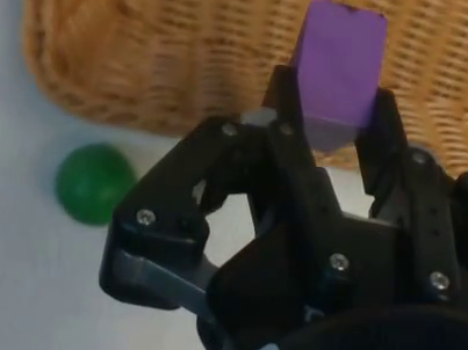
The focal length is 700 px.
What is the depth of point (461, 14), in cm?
35.8
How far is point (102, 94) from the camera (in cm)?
31.6
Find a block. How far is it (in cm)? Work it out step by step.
Pixel: (338, 72)
Edge pixels: (295, 68), (377, 88)
Span in the image = √((377 - 295)² + (88 - 68)²) = 84 px
Actual span ≈ 2.7 cm
Depth = focal length × actual span / span in the image = 700 × 2.7 / 84 = 22.5 cm
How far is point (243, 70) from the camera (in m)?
0.35
